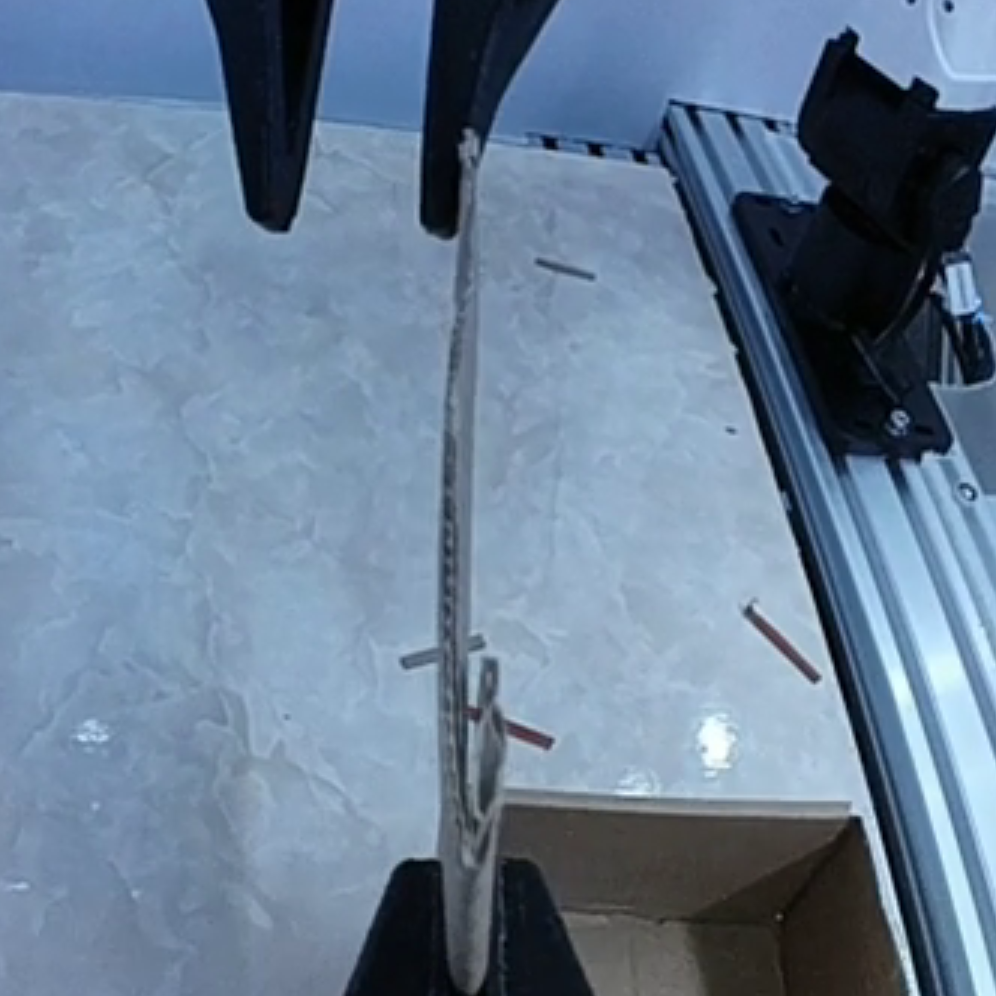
Prompt: Lateral offset, tool tip to the box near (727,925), in inches? Return JSON. Positive means right.
Response: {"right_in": 3.2}

Prompt: How far does the camera sit from the box, in inches? Return JSON.
Response: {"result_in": 10.8}

Prompt: To aim at the box, must I shift up or down in what my camera sees? Return JSON.
Response: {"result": "down"}

